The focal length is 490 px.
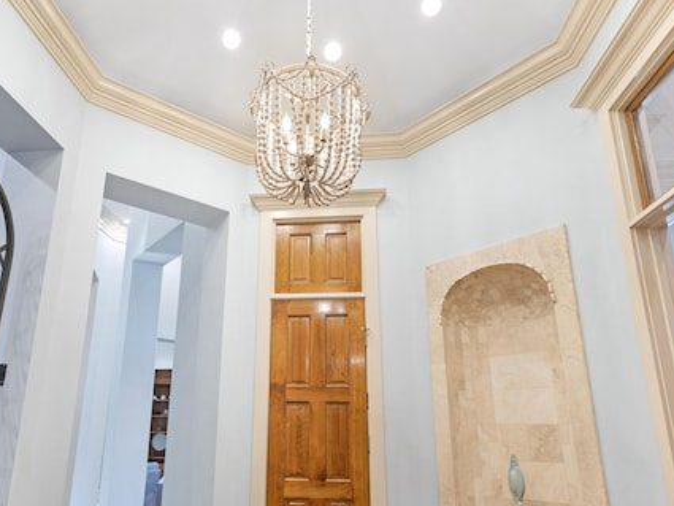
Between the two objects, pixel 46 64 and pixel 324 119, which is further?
pixel 46 64

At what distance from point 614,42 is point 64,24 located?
2695 mm

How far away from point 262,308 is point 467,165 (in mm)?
1633

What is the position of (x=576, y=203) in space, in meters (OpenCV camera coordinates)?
(1.21, -0.24, 2.67)

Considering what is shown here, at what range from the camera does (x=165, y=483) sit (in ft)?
11.4

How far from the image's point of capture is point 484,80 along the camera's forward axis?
10.5 ft

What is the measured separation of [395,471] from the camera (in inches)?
118

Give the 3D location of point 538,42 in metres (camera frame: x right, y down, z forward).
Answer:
(1.09, -1.15, 2.93)

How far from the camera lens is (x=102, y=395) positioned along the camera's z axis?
6.17 metres

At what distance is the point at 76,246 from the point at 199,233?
4.30 ft

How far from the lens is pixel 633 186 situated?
2.37m

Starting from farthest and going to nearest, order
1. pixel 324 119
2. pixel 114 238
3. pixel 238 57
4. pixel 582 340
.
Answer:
pixel 114 238 → pixel 238 57 → pixel 582 340 → pixel 324 119

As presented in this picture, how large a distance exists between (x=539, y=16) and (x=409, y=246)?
1477mm

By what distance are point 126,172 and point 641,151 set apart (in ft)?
9.13

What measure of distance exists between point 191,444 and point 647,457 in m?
2.66

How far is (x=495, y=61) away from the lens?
10.1 ft

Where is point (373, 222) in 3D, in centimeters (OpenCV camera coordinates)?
(24, -20, 354)

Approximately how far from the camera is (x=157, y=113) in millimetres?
3268

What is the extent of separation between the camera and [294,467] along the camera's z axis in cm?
303

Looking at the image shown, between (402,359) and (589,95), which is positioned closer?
(589,95)

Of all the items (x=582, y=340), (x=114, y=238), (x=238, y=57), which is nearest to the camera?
(x=582, y=340)

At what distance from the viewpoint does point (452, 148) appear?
3.40 meters

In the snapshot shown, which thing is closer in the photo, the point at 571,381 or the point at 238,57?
the point at 571,381
